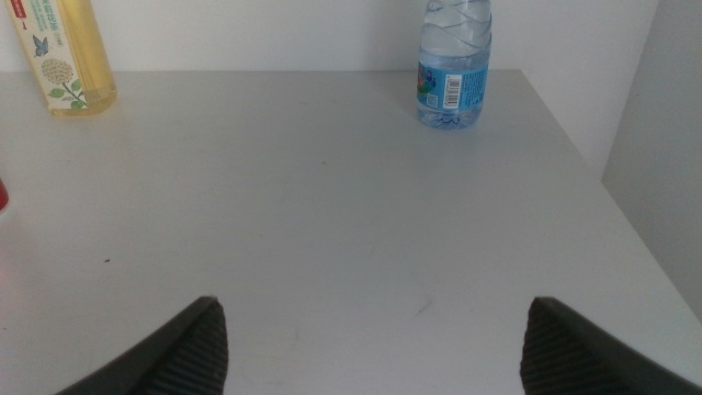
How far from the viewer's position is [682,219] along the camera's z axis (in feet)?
1.686

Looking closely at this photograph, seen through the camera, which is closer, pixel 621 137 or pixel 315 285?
pixel 315 285

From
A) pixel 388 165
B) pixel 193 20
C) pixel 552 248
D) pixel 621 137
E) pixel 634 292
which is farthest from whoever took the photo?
pixel 621 137

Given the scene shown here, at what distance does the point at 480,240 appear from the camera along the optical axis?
361mm

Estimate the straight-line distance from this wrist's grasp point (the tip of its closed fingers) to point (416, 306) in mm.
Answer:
198

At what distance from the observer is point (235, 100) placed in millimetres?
555

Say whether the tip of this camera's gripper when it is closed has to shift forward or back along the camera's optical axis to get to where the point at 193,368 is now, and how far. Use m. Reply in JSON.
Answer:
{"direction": "back", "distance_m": 0.023}

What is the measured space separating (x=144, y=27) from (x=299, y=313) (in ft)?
1.437

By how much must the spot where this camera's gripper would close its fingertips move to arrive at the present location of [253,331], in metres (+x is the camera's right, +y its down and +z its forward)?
(-0.064, 0.048, 0.175)

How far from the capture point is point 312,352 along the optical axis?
11.08 inches

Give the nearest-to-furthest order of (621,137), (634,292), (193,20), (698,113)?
1. (634,292)
2. (698,113)
3. (193,20)
4. (621,137)

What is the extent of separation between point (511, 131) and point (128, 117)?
1.285ft

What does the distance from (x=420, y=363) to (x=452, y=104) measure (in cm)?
26.5

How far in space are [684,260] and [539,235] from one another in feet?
0.832

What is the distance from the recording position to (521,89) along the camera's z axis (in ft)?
1.907

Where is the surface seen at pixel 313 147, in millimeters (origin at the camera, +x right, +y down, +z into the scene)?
(-36, -47, 470)

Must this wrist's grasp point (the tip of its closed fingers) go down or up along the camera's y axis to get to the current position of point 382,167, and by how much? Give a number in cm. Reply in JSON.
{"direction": "up", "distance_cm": 5.8}

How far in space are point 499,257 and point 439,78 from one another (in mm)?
182

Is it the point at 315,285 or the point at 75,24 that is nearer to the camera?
the point at 315,285

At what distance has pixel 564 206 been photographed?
39.7 cm

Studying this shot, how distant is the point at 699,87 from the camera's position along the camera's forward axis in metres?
0.483

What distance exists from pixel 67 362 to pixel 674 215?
0.564 m

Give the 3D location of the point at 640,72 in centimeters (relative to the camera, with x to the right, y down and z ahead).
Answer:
(33.7, -14.5, 58.2)

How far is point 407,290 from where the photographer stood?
0.321 meters

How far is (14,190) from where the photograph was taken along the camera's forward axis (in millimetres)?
409

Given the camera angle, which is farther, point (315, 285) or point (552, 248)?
point (552, 248)

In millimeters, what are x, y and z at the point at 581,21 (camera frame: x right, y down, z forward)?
(260, -198, 561)
